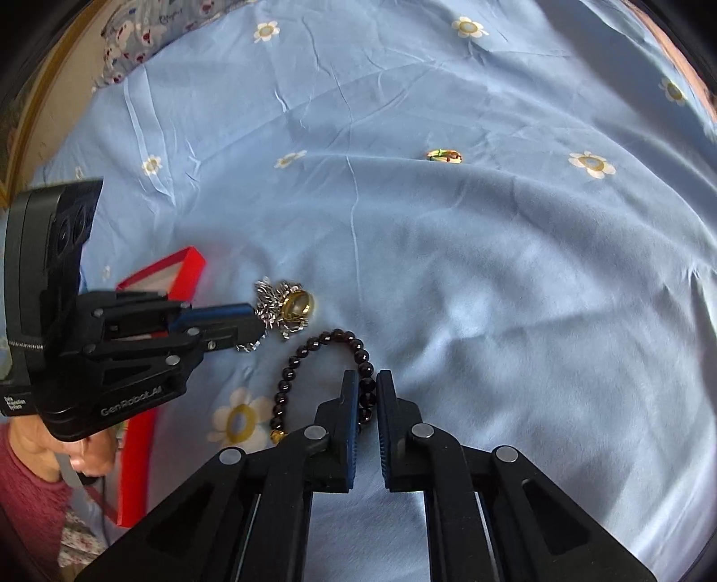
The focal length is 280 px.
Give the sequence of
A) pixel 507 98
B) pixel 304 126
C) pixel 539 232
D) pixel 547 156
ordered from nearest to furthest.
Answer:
pixel 539 232 < pixel 547 156 < pixel 507 98 < pixel 304 126

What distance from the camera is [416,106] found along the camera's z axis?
0.877 feet

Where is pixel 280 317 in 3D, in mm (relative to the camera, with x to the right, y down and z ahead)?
(-54, 6, 175)

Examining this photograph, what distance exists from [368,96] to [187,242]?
0.311 m

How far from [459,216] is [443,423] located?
121 mm

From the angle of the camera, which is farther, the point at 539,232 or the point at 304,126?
the point at 304,126

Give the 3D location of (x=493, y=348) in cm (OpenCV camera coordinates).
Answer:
(5.9, 1.9, 11.6)

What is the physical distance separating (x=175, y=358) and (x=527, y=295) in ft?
0.567

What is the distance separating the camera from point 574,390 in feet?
0.292

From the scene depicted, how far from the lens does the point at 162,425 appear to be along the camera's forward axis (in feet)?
0.523

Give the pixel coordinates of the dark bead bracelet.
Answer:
(314, 354)

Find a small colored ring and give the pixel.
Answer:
[445,156]

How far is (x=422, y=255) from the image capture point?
0.156 m

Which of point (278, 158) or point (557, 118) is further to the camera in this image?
point (278, 158)

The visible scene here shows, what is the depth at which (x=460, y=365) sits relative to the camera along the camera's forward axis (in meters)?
0.117

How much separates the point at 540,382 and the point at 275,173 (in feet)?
1.096

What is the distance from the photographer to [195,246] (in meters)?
0.288

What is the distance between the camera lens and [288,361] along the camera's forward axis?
15.6cm

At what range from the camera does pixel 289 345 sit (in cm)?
16.3
